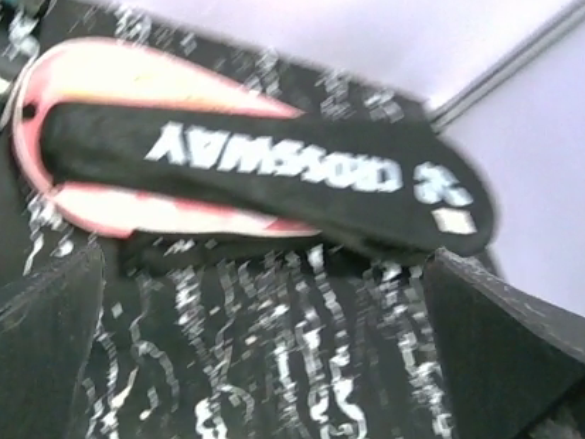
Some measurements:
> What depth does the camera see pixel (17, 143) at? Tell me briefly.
Maybe 50.3cm.
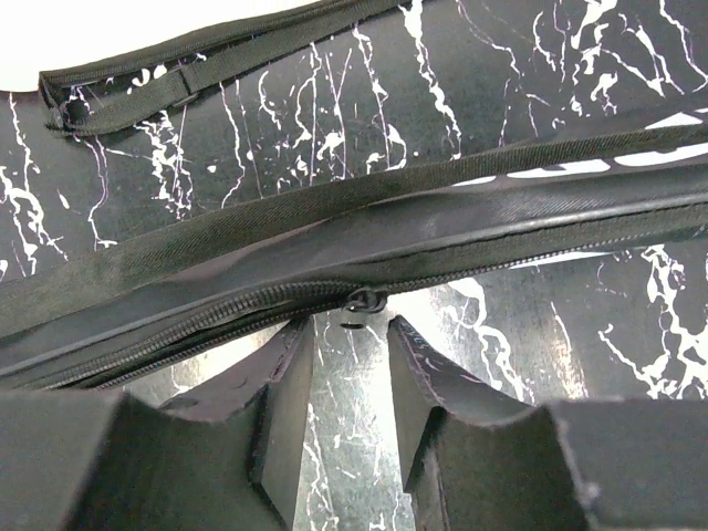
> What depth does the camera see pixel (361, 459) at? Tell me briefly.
Maybe 29.2cm.
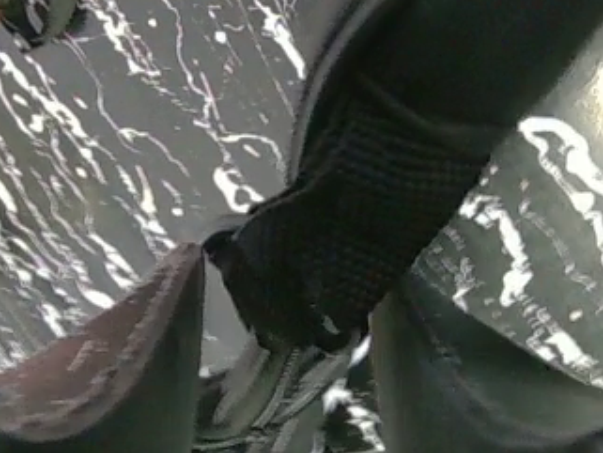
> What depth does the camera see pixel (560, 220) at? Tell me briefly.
Maybe 31.6cm.
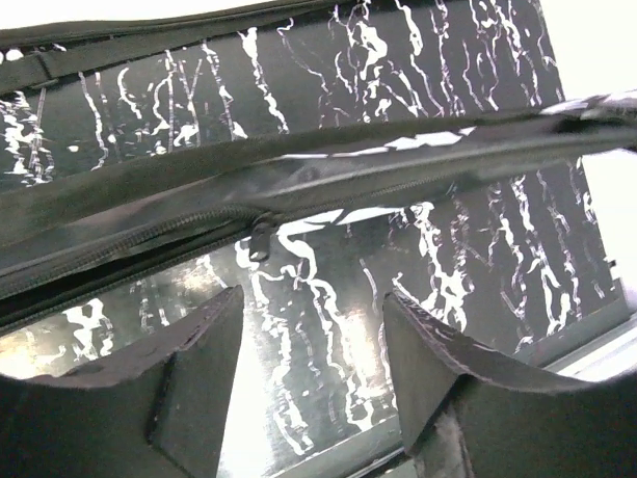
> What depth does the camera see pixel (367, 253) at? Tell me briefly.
Maybe 37.7cm.
